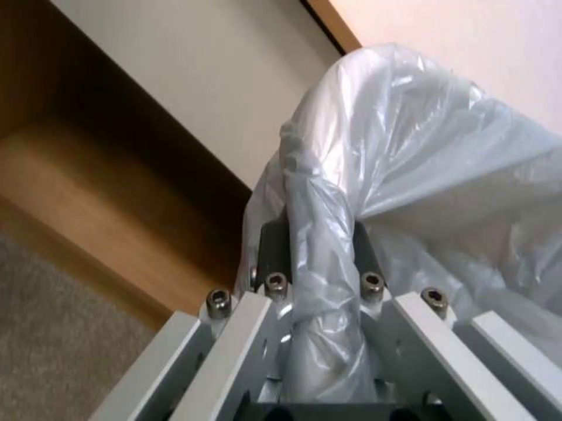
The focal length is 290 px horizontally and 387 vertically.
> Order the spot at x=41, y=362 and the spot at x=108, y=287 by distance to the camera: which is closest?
The spot at x=41, y=362.
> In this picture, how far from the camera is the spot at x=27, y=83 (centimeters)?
35.8 cm.
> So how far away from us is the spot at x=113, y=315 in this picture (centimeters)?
42.3 cm.
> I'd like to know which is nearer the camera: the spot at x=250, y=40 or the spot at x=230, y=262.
The spot at x=250, y=40.
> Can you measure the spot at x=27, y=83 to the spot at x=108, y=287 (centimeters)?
22.3 cm.
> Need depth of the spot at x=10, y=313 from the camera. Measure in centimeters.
34.7 cm.
